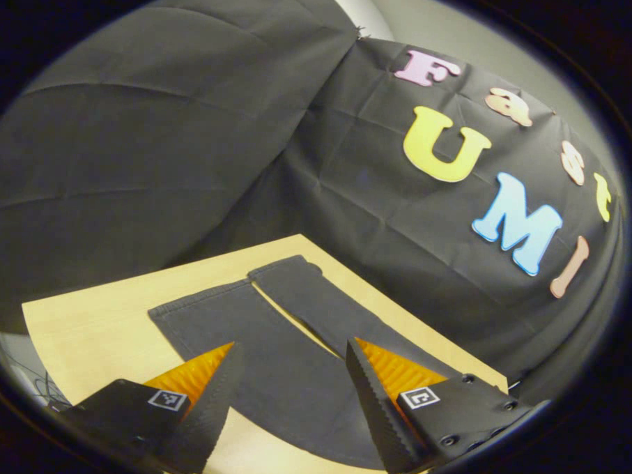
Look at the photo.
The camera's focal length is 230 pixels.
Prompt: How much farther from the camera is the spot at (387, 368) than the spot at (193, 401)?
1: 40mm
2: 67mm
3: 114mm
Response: 1

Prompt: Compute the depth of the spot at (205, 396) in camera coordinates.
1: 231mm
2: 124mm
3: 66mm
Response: 3

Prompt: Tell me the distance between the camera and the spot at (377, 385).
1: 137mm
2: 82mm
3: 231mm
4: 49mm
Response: 2

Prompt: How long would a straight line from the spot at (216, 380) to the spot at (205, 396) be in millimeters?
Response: 17mm

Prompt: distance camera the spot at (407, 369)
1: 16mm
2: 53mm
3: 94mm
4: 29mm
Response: 3

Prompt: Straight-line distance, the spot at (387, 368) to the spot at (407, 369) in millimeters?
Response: 12mm

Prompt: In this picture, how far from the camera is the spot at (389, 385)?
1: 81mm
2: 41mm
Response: 1

